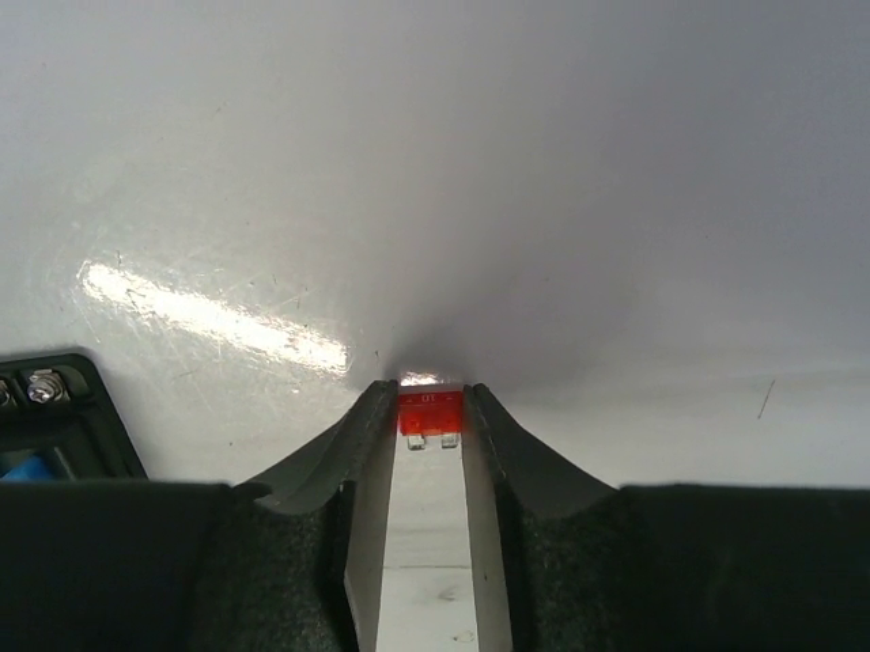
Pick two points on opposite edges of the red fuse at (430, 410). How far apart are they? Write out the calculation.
Real size ≈ 1.4 cm
Edges: (430, 386), (430, 436)
Apparent size = 436 − 386 = 50 px
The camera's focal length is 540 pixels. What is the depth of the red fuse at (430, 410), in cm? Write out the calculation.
Depth = focal length × real size ÷ apparent size = 540 × 1.4 ÷ 50 = 15.1 cm
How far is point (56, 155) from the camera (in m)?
0.124
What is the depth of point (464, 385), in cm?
15.1
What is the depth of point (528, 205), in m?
0.129
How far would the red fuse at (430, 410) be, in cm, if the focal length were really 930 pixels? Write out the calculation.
Depth = focal length × real size ÷ apparent size = 930 × 1.4 ÷ 50 = 26.0 cm
